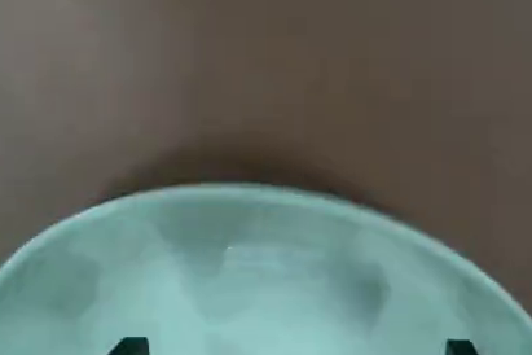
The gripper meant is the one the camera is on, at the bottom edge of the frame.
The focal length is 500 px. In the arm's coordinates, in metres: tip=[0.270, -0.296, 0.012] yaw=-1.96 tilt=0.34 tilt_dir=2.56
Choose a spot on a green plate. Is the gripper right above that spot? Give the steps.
Green plate: at (288, 307)
Where the gripper would land: (307, 308)
Error right in the image ≈ -0.006 m
Error up in the image ≈ 0.000 m
Image right, in the arm's axes = (cos(yaw), sin(yaw)) = (cos(-1.96), sin(-1.96)) = (-0.379, -0.925)
Image up, in the arm's axes = (-sin(yaw), cos(yaw)) = (0.925, -0.379)
Move = error right × image right + error up × image up = -0.006 × (-0.379, -0.925) + 0.000 × (0.925, -0.379) = (0.002, 0.006) m
Target = tip + move = (0.270, -0.296) + (0.002, 0.006) = (0.272, -0.290) m
Distance to move = √(0.002² + 0.006²) = 0.006 m
Lined up (within 0.02 m)? 0.006 < 0.02, so yes
